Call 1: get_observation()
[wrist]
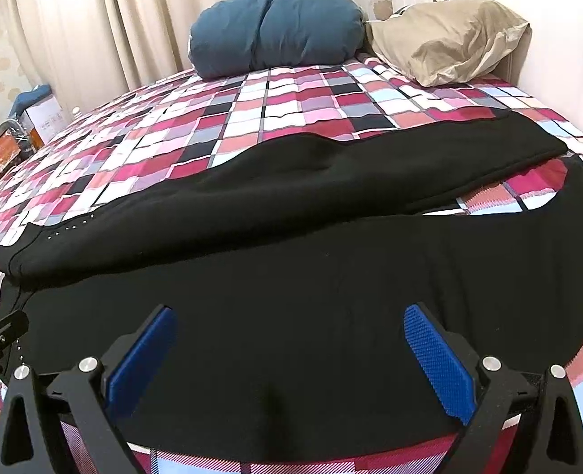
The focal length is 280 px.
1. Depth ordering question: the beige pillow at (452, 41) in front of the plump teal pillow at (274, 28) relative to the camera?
Yes.
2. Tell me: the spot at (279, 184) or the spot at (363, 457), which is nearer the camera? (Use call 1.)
Closer: the spot at (363, 457)
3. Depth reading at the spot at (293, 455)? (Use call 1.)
The camera is 12.1 centimeters from the spot at (293, 455).
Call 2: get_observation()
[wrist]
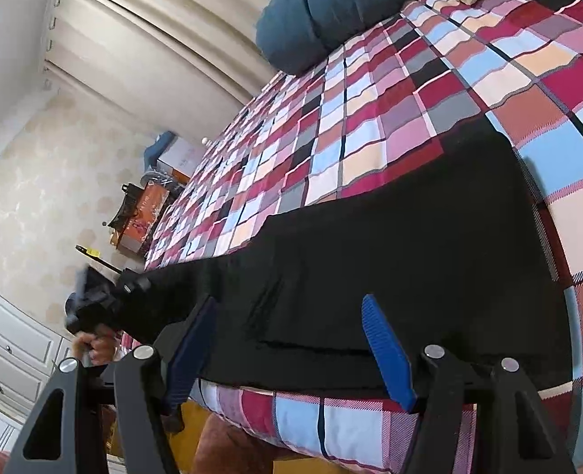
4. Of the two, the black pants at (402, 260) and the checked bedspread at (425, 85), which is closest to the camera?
The black pants is nearer.
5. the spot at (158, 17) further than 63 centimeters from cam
Yes.
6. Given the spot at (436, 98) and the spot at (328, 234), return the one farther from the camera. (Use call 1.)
Farther: the spot at (436, 98)
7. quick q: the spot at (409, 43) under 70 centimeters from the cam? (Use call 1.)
Yes.
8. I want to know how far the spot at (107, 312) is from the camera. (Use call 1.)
Depth: 20.1 centimeters.
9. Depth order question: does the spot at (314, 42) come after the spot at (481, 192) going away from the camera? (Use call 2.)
Yes.
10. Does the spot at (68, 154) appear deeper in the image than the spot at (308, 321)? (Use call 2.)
Yes.
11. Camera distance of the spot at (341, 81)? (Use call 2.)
It's roughly 54.0 centimeters from the lens.
